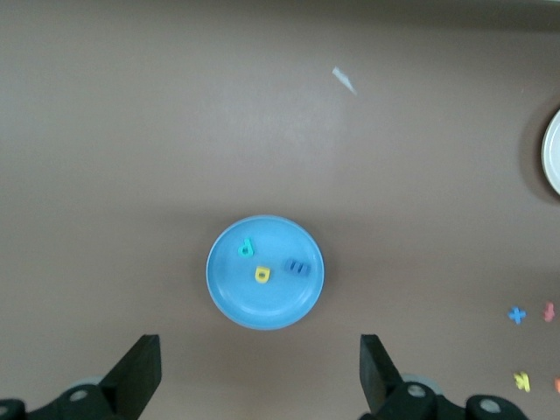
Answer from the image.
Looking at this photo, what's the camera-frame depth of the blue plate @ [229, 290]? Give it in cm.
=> It's roughly 58.6 cm from the lens.
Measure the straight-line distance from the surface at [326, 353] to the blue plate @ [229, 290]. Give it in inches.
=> About 8.4 in, straight-line.
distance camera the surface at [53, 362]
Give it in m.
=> Around 0.613 m.
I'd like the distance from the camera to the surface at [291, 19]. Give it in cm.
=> The depth is 53.2 cm.
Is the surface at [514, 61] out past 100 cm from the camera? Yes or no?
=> No
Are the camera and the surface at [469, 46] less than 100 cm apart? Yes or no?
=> Yes
